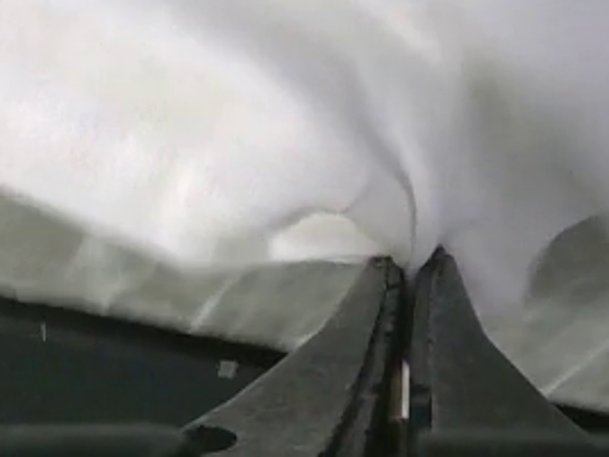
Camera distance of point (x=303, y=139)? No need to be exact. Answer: about 15 centimetres
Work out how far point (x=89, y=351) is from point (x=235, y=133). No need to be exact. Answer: about 6 centimetres
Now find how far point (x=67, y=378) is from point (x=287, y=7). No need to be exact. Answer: about 10 centimetres
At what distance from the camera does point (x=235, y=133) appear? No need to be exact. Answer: about 15 centimetres
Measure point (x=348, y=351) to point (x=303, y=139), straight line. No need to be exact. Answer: about 6 centimetres
